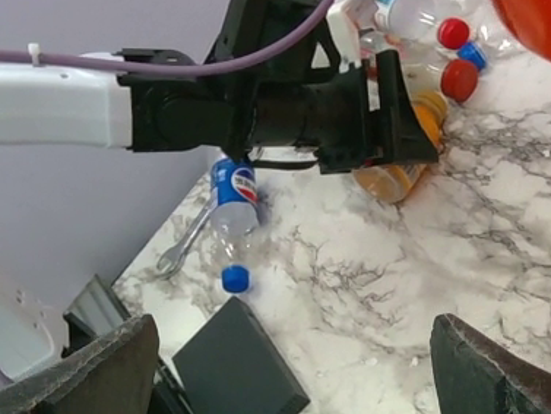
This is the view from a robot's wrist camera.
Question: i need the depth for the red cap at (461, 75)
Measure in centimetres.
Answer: around 58.8 cm

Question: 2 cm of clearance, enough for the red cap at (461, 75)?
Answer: nope

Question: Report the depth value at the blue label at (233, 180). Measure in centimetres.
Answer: around 68.3 cm

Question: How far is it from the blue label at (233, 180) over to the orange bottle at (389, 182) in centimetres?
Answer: around 21.1 cm

